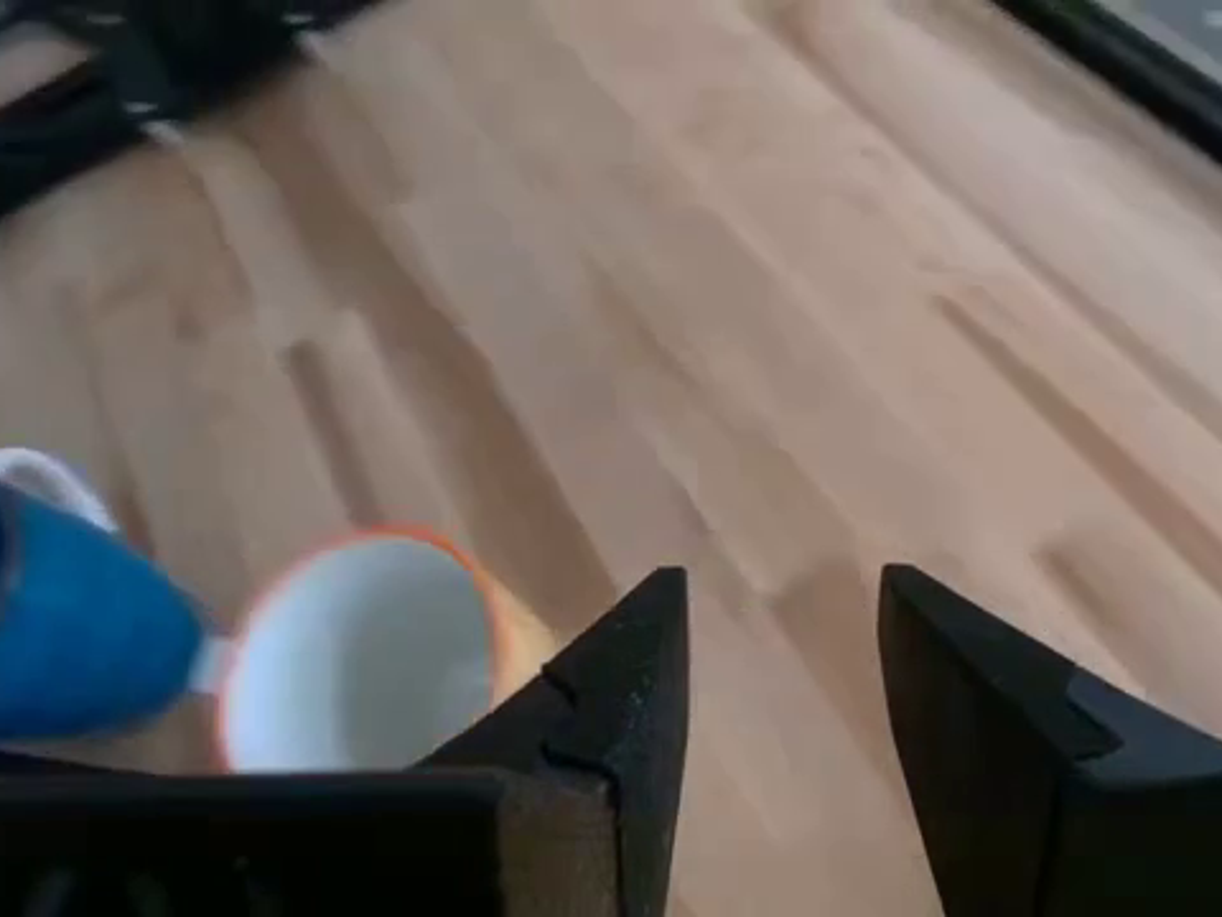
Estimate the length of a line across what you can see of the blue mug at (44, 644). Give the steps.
True span ~ 8.4 cm
Endpoints: (44, 503), (44, 737)
Apparent span = 737 - 503 = 234 px
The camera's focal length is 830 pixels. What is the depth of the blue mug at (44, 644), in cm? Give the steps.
Depth = focal length * true span / apparent span = 830 * 8.4 / 234 = 29.8 cm
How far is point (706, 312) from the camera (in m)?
0.383
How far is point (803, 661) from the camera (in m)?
0.309
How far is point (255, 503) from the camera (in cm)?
38.3
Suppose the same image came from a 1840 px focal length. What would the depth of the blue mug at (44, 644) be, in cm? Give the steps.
Depth = focal length * true span / apparent span = 1840 * 8.4 / 234 = 66.1 cm
